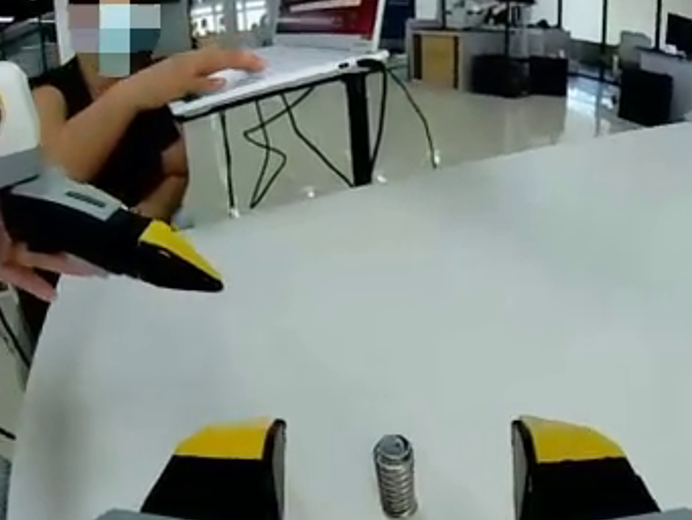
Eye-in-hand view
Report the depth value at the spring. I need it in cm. Around 16.0 cm.
